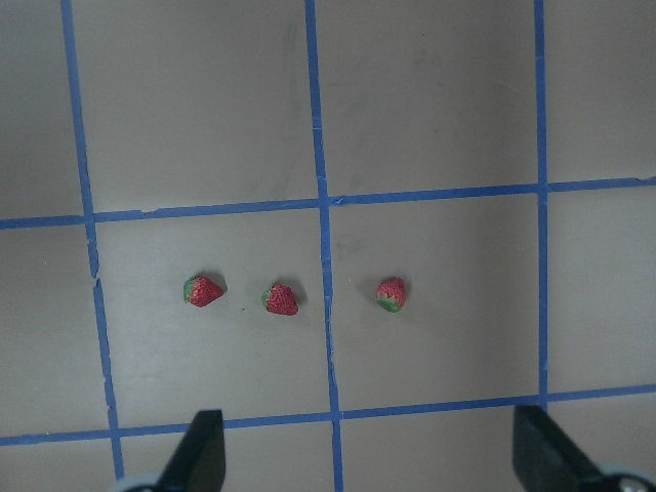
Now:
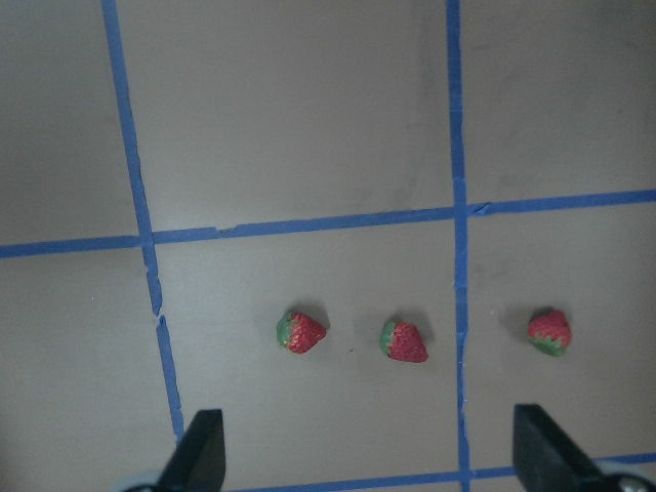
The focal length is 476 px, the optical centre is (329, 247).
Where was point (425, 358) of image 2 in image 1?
[296, 313]
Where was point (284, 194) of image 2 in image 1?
[192, 186]
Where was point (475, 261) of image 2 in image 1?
[336, 240]
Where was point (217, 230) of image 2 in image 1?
[142, 212]
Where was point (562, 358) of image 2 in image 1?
[404, 316]
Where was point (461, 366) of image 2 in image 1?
[330, 323]
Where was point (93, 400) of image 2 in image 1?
[41, 346]
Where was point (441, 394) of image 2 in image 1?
[315, 346]
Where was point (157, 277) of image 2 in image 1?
[95, 248]
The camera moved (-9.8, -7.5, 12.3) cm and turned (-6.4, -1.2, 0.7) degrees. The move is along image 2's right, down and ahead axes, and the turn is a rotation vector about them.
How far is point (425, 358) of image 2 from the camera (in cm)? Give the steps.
In image 1: (296, 313)
Lens distortion: small
Corrected for the turn = (296, 313) rotated by (6.4, 1.2, -0.7) degrees = (307, 260)
Parallax in x = 307 - 425 = -118 px
Pixels from centre = 307 - 329 = -22 px
Depth = (focal length * move right - pixels from centre * move ahead) / parallax = (476 * (-9.8) - (-22) * 12.3) / (-118) = (-4664.8 - (-270.6)) / (-118) = -4394.2 / (-118) = 37.2 cm
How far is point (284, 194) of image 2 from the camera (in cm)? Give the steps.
In image 1: (192, 186)
Lens distortion: small
Corrected for the turn = (192, 186) rotated by (6.4, 1.2, -0.7) degrees = (199, 133)
Parallax in x = 199 - 284 = -85 px
Pixels from centre = 199 - 329 = -130 px
Depth = (focal length * move right - pixels from centre * move ahead) / parallax = (476 * (-9.8) - (-130) * 12.3) / (-85) = (-4664.8 - (-1599)) / (-85) = -3065.8 / (-85) = 36.1 cm
